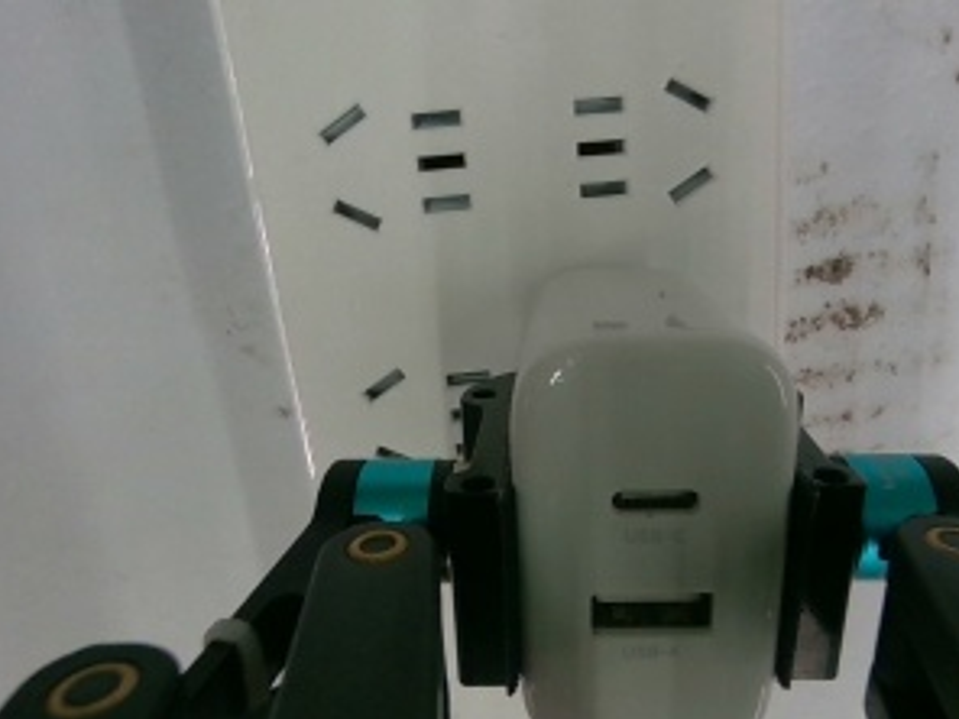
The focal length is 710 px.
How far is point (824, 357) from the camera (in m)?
0.156
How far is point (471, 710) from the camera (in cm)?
17.5
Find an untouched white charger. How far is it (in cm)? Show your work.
Position in the image: (652, 432)
Endpoints: (519, 499), (784, 526)
Span in pixels = sqrt((784 - 519)**2 + (526 - 499)**2) = 266 px
Actual span ~ 3.0 cm
Depth = focal length * actual span / span in pixels = 710 * 3.0 / 266 = 8.0 cm
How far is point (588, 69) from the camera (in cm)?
10.8
